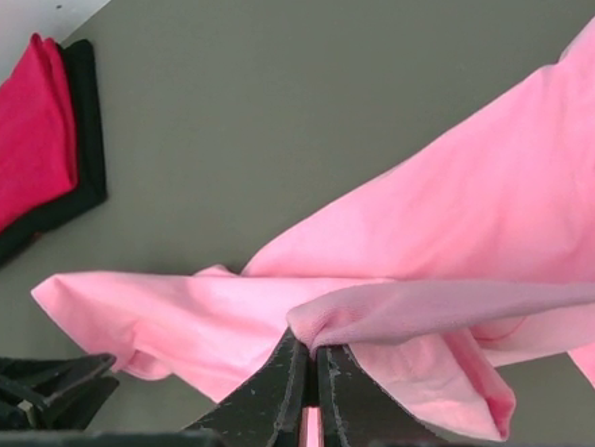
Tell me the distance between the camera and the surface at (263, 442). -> 2.7 inches
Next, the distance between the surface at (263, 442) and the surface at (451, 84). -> 15.2 inches
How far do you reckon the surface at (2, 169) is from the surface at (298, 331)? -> 26.7 inches
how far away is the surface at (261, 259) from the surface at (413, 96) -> 7.4 inches
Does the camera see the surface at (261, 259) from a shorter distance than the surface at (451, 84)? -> nope
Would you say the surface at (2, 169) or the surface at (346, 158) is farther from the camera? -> the surface at (2, 169)
